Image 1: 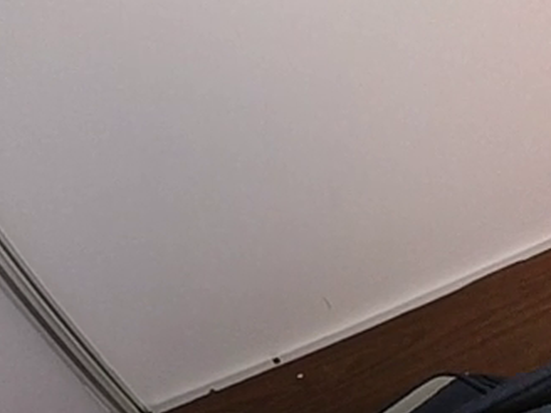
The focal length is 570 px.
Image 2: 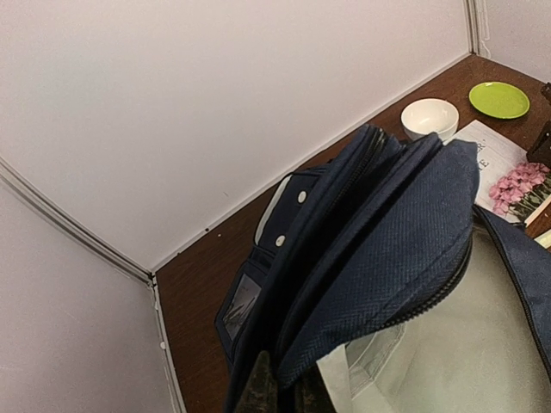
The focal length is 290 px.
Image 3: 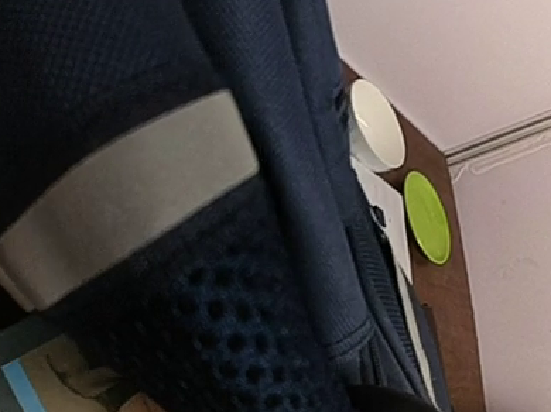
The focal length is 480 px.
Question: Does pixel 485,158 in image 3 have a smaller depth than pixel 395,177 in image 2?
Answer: No.

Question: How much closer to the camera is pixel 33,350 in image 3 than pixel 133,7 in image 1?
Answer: 31.4 centimetres.

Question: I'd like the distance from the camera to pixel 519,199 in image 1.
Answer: About 66.3 centimetres.

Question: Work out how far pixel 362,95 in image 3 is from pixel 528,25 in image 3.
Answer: About 34.7 centimetres.

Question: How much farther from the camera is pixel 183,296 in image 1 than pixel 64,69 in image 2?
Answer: 31.2 centimetres.

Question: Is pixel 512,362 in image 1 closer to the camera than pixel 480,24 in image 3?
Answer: Yes.

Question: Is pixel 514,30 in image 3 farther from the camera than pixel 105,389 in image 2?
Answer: Yes.

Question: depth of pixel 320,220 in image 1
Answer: About 65.3 centimetres.

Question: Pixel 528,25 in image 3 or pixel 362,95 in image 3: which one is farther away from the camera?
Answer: Pixel 528,25 in image 3.

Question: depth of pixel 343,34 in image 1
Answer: About 56.4 centimetres.

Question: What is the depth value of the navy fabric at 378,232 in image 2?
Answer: About 7.6 centimetres.

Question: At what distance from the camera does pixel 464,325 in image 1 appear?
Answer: About 62.4 centimetres.

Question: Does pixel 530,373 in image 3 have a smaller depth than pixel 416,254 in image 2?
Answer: No.

